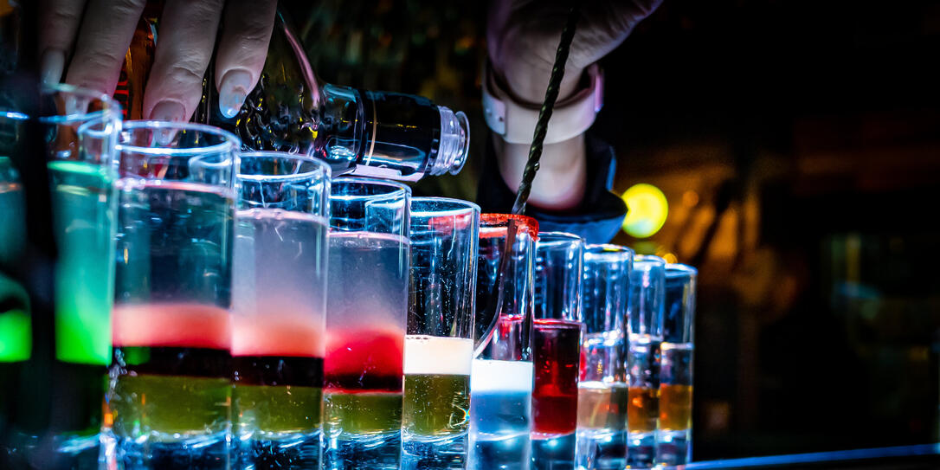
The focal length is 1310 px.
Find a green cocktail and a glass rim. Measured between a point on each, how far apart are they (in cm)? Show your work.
Green cocktail: at (83, 259), depth ≈ 40.9 cm
Glass rim: at (178, 126), depth ≈ 43.9 cm
Offset in the image plane ≈ 5.0 cm
Depth offset = 43.9 − 40.9 = 3.0 cm
Distance = √(offset in the image plane² + depth offset²) = √(5.0² + 3.0²) = 5.8 cm
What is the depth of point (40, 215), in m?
0.41
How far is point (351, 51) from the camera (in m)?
0.75
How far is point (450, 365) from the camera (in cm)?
51.3
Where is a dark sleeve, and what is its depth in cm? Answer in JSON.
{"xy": [576, 219], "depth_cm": 84.7}
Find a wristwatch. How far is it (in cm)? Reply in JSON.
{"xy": [527, 113], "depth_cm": 81.4}
